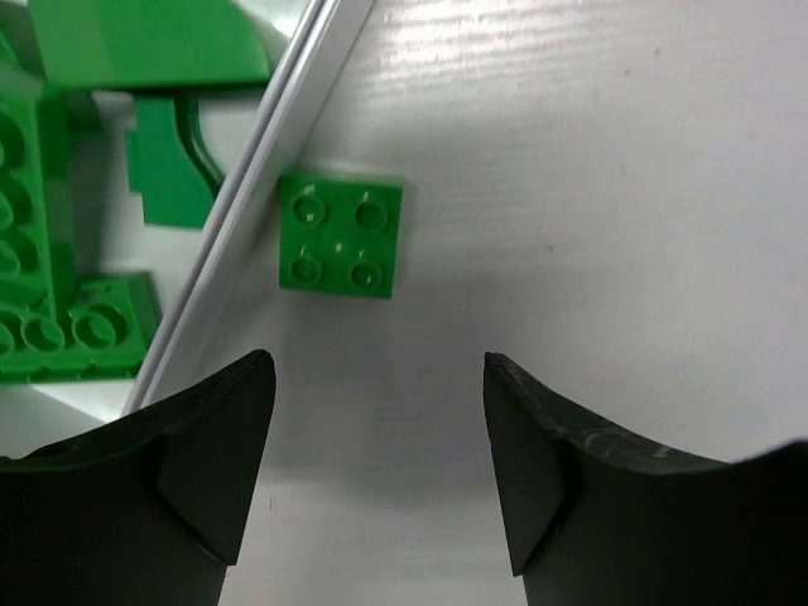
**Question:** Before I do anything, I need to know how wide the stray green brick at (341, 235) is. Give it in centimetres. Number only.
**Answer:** 3.1

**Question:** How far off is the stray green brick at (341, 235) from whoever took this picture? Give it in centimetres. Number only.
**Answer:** 13.3

